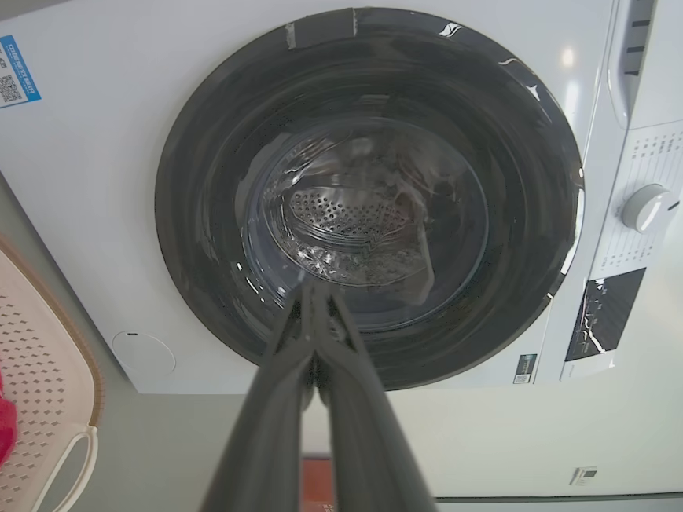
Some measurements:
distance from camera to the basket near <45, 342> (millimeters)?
About 463 mm.
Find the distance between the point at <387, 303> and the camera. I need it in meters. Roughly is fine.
About 0.64 m.
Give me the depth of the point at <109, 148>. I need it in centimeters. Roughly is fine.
About 49 cm.
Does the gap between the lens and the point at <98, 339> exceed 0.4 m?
Yes.
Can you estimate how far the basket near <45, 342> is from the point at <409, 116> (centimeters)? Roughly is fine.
About 53 cm.
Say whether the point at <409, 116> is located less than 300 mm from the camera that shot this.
No.
